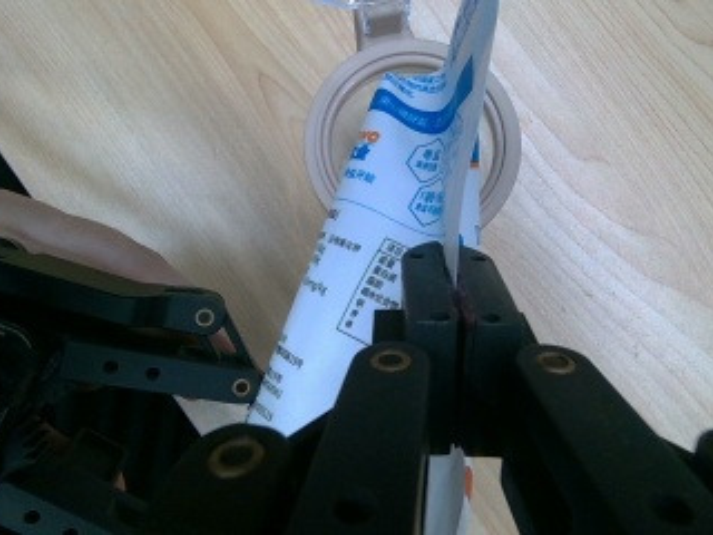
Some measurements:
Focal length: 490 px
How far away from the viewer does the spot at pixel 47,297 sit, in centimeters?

~12.4cm

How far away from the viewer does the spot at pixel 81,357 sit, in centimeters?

~12.8cm

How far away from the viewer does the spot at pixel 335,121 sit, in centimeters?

~17.8cm

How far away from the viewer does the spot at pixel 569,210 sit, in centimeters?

~25.9cm

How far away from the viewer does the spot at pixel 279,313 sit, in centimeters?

~26.6cm

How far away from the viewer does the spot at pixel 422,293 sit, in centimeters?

~9.1cm

